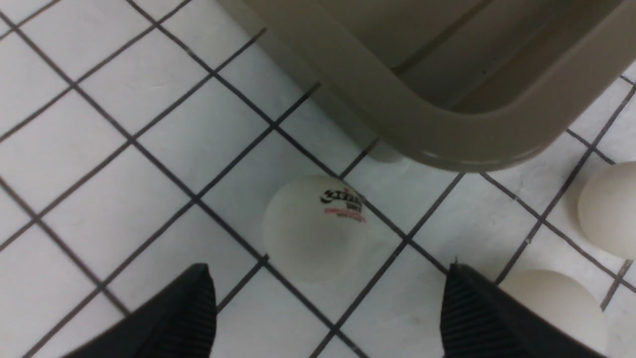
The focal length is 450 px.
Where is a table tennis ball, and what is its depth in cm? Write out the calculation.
Pixel: (314, 223)
Opposite edges: (304, 177), (325, 279)
Size in the image = √((325 - 304)² + (279 - 177)²) = 104 px
Physical size ≈ 3.9 cm
Depth = focal length · physical size / size in the image = 450 · 3.9 / 104 = 16.9 cm
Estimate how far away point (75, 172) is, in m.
0.20
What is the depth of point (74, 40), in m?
0.22
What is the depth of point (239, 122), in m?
0.21
